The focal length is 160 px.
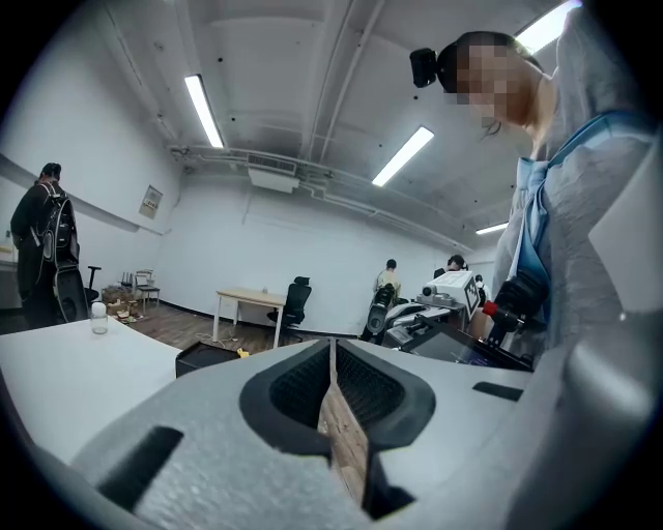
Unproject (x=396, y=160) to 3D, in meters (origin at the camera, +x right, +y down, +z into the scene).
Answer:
(0.816, -1.319, 1.699)

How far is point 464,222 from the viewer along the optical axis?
3.898m

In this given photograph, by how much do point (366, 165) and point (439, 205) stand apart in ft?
7.850

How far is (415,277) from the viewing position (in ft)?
12.178

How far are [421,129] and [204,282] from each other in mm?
3980

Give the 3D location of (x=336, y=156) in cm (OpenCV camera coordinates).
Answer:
(8.0, -205.3, 263.9)

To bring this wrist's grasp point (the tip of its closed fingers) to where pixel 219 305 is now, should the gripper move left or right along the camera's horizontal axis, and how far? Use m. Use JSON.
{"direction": "left", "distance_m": 1.528}

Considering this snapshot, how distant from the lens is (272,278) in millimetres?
2877

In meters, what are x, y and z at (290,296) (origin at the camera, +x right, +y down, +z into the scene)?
(-0.741, 0.577, 2.727)

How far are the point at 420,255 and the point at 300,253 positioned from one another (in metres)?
3.021

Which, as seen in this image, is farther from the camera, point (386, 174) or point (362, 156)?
point (362, 156)

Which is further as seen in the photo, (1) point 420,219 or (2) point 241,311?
(1) point 420,219

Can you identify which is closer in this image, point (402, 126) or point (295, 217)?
point (402, 126)

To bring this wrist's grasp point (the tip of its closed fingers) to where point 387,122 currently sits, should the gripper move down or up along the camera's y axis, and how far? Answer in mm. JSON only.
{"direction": "up", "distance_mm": 2163}

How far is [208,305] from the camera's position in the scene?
2497 mm

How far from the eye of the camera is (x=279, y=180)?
8.495 feet

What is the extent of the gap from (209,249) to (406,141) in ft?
11.743

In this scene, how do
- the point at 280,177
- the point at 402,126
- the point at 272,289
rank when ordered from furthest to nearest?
the point at 272,289, the point at 280,177, the point at 402,126

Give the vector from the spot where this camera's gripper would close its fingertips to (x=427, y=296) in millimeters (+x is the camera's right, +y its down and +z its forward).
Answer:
(162, 4, 141)

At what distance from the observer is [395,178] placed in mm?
3074

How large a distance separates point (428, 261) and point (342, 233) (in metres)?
2.529

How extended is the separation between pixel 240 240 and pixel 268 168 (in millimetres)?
1435

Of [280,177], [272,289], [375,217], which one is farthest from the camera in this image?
[375,217]

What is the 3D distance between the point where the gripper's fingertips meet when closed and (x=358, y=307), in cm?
332.8

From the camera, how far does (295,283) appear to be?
2.917 m

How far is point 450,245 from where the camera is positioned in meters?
4.156

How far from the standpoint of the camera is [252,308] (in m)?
2.763
